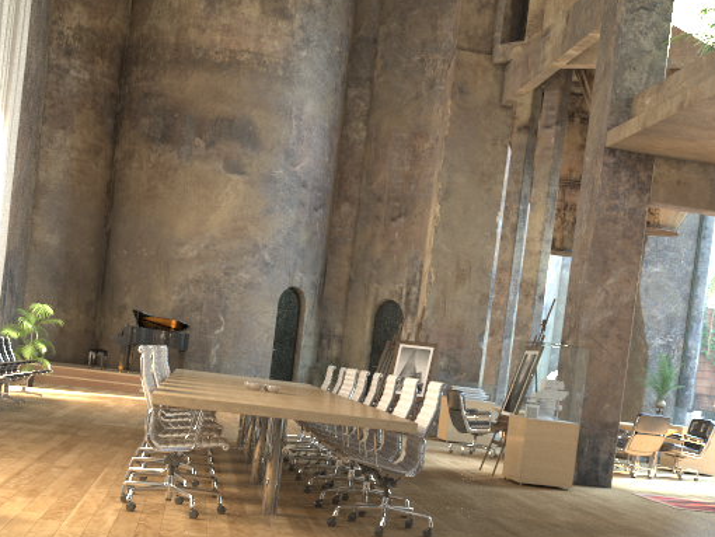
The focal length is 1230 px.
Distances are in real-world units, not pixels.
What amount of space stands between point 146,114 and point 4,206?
6378mm

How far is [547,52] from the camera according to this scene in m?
18.5

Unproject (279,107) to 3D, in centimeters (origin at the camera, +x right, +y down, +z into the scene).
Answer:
(-166, -342, 2746)

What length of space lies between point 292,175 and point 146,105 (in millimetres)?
3471

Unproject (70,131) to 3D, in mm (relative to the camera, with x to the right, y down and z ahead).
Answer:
(-6096, -2864, 27275)

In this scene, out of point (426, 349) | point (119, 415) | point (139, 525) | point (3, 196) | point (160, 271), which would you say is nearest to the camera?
point (139, 525)

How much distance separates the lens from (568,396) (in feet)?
175

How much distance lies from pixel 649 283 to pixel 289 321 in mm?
9658

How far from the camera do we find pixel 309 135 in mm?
27926

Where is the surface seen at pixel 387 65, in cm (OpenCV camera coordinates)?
(71, -458, 2904)

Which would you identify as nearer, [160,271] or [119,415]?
[119,415]

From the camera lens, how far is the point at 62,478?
29.1 ft

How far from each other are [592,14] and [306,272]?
41.9 feet

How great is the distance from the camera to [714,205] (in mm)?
14290

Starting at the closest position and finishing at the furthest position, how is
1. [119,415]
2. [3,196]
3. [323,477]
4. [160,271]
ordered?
[323,477]
[119,415]
[3,196]
[160,271]

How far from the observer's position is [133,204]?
90.5ft

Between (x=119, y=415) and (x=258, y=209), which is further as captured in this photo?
(x=258, y=209)

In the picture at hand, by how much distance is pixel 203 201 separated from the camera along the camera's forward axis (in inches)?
1062

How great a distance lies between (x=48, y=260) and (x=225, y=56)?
573cm

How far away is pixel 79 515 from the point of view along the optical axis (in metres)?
7.17

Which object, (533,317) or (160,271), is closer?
(533,317)

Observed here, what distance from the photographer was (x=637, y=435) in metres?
16.2

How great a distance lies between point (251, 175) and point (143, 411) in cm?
981
